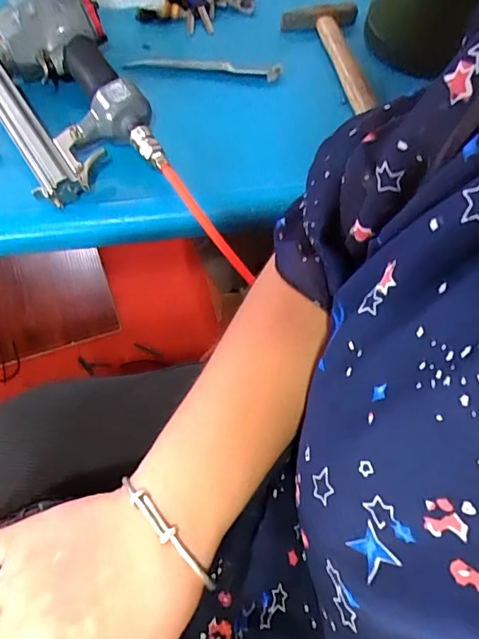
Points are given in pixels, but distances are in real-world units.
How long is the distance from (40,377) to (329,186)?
0.80m

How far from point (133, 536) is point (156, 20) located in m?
0.62

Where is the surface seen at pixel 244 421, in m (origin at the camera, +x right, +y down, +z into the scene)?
(0.002, 0.055, 0.244)

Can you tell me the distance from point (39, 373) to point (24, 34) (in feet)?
1.97

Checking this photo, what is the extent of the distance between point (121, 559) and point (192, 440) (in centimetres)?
6.5

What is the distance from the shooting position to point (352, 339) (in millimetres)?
226

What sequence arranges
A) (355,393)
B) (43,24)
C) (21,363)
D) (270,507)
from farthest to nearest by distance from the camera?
(21,363)
(43,24)
(270,507)
(355,393)

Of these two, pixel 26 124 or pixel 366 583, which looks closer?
pixel 366 583

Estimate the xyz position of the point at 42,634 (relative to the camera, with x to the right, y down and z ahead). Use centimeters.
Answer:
(-8.4, 13.5, 18.1)

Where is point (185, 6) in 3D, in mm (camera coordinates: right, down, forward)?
(-71, -396, 631)

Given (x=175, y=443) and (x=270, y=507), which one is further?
(x=270, y=507)

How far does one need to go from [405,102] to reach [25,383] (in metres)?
0.84

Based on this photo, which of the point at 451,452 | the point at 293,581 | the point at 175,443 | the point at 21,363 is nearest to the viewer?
the point at 451,452

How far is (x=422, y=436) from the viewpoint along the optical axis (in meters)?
0.17

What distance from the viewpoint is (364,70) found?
58.8cm

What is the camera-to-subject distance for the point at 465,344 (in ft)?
0.55

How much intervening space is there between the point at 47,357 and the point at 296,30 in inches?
27.79

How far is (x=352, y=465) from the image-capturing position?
18.5cm

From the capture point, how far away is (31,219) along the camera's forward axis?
455mm

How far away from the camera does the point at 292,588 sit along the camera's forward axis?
26.6cm

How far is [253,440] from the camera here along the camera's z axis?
24.0 centimetres

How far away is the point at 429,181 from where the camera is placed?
0.635 feet

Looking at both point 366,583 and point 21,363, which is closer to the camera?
point 366,583
